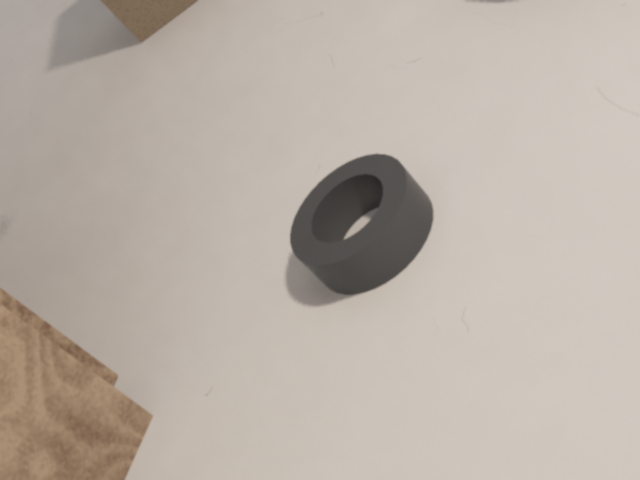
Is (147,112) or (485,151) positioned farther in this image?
(147,112)

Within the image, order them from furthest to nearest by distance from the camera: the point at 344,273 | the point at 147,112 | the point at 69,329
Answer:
the point at 147,112 > the point at 69,329 > the point at 344,273

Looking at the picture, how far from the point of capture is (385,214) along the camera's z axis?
34.5 centimetres

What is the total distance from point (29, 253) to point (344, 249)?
265mm

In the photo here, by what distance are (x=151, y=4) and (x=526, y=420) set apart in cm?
43.7

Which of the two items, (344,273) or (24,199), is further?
(24,199)

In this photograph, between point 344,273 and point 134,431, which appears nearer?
point 344,273

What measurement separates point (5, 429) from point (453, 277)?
0.163 m

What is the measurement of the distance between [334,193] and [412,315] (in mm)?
66

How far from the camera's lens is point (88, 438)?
36.2 cm

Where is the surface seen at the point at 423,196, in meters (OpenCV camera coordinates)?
(0.038, -0.016, 0.358)

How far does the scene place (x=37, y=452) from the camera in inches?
13.59

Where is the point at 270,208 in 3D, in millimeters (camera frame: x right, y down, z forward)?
(-22, -14, 428)

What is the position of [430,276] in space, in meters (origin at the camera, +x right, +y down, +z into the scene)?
(0.038, 0.013, 0.340)

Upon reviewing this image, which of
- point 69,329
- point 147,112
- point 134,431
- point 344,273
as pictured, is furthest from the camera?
point 147,112

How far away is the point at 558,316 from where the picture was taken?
296 millimetres

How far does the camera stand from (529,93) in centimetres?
37.0

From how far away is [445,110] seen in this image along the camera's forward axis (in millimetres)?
396

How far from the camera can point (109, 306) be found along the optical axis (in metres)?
0.459

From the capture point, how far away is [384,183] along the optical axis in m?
0.357

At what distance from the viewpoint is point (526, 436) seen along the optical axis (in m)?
0.276

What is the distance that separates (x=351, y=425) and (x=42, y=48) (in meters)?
0.545

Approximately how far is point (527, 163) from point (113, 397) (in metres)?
0.177
